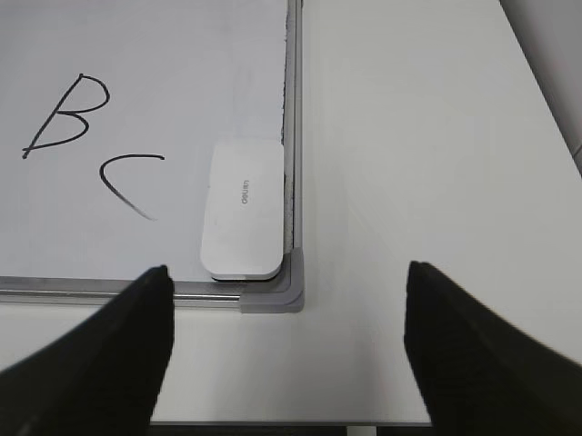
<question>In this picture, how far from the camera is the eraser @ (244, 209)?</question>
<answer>~0.352 m.</answer>
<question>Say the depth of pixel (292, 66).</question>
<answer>~0.486 m.</answer>
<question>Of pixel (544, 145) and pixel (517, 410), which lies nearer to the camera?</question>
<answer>Pixel (517, 410).</answer>
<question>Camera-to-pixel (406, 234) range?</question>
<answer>~0.367 m.</answer>
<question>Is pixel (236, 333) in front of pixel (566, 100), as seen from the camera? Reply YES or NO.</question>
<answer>YES.</answer>
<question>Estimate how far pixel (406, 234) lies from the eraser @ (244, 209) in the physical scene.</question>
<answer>~0.135 m.</answer>
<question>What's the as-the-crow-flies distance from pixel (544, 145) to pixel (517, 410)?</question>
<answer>~0.429 m.</answer>
